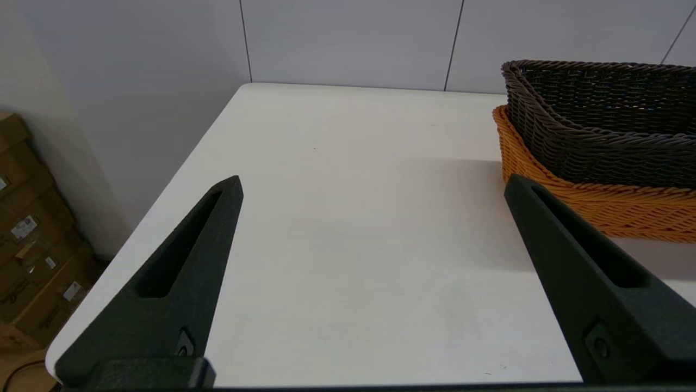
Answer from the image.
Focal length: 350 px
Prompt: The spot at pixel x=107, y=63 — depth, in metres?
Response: It's roughly 0.652 m from the lens.

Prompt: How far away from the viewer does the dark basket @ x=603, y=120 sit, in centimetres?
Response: It's roughly 49.0 cm from the lens.

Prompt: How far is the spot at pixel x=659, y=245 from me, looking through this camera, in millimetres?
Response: Roughly 413 mm from the viewpoint.

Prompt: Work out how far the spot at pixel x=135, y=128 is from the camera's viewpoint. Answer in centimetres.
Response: About 74.0 cm from the camera.

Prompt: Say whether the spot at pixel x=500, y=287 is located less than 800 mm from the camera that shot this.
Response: Yes.

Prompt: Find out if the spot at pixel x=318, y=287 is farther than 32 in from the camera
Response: No.

